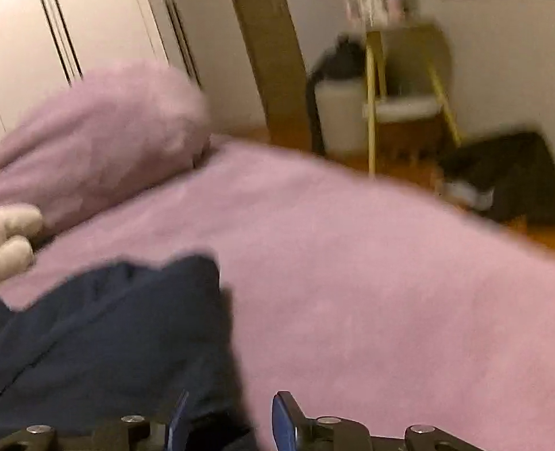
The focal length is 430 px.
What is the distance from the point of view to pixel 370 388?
224 millimetres

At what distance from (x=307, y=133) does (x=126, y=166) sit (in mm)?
2437

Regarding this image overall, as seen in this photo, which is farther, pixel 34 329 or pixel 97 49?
pixel 97 49

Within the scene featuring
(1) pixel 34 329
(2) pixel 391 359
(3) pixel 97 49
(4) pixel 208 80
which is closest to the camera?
(2) pixel 391 359

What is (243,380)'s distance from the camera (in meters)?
0.254

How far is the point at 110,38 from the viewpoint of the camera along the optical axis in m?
1.777

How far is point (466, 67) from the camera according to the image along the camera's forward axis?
172.1cm

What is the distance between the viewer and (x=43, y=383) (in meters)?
0.241

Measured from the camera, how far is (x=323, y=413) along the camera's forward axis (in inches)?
8.49

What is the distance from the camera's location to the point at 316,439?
0.294 feet

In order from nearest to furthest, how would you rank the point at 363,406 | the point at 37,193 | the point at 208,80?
the point at 363,406
the point at 37,193
the point at 208,80

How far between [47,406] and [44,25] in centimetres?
197.5

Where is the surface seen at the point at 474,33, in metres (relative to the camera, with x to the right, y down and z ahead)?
(0.858, -0.859, 1.587)

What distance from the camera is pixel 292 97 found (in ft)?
10.797

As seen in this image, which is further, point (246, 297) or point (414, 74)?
point (414, 74)

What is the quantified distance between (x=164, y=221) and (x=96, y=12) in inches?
66.12

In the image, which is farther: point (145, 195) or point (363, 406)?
point (145, 195)

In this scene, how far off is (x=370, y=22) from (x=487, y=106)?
2.030 ft

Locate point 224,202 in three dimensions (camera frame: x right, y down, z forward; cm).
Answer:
(-6.7, -3.0, 55.1)

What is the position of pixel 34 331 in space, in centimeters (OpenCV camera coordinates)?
(-20.7, 8.5, 31.6)

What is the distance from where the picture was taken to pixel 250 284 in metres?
0.356

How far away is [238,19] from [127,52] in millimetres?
1931

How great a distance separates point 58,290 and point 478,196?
1.491 m
